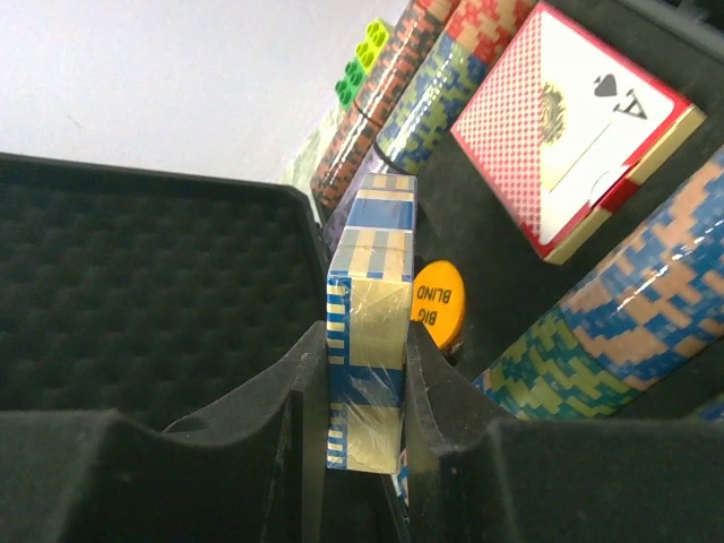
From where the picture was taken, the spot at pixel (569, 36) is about 18.0 cm away.
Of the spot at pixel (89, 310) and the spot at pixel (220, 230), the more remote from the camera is the spot at pixel (220, 230).
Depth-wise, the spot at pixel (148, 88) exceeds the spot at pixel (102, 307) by 20.5 cm.
